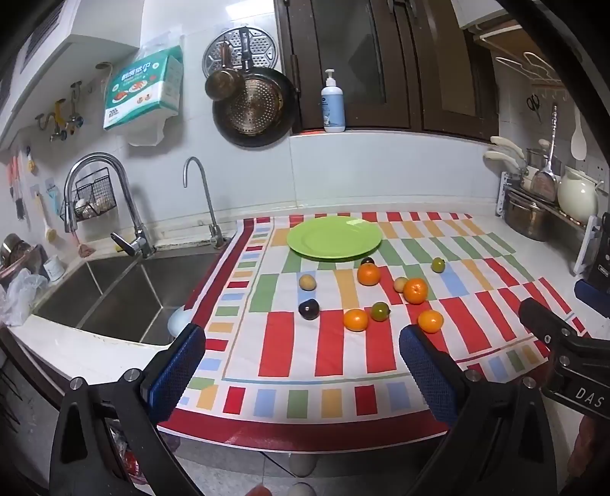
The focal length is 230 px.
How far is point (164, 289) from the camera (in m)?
0.671
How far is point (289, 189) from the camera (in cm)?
63.7
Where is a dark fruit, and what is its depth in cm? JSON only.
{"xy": [308, 309], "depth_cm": 32.8}
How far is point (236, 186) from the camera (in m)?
0.634
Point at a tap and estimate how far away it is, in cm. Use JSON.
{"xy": [140, 245], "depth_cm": 59.3}
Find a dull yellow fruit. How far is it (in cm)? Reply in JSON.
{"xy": [399, 283], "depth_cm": 35.6}
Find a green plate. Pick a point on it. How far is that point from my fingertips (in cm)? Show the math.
Where the fingertips would meet: pixel (301, 320), depth ≈ 13.1 cm
Green plate: pixel (333, 236), depth ≈ 55.1 cm
Forward = object depth - fingertip depth = 55.1 - 13.1 = 42.0 cm
Right of the fingertips ≈ 7.5 cm
Down from the fingertips ≈ -8.9 cm
Straight-line distance = √(forward² + right² + down²) = √(42.0² + 7.5² + (-8.9)²) = 43.6 cm
